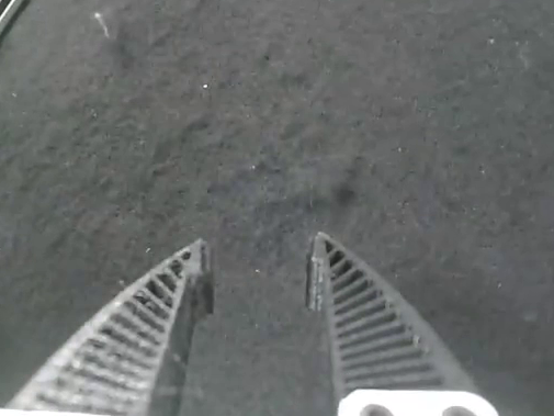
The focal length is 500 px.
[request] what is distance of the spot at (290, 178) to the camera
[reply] 196 mm.
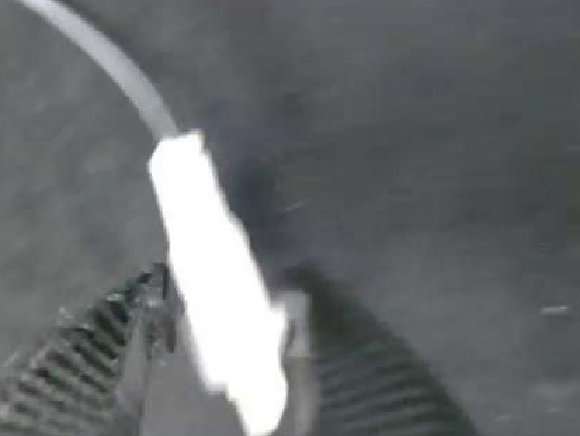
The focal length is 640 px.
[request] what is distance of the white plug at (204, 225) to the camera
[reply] 111 mm.
